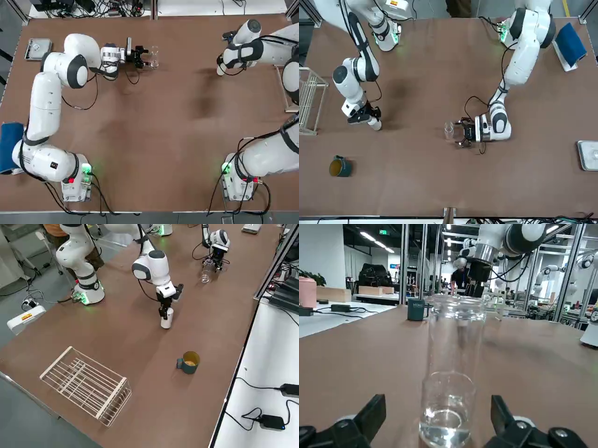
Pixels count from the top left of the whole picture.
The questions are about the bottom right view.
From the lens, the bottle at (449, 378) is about 16.8 cm away.
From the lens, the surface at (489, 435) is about 21.8 cm away.
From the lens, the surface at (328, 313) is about 88.3 cm away.
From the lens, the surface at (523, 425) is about 9.4 cm away.
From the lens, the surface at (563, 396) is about 32.1 cm away.
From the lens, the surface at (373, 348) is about 46.2 cm away.
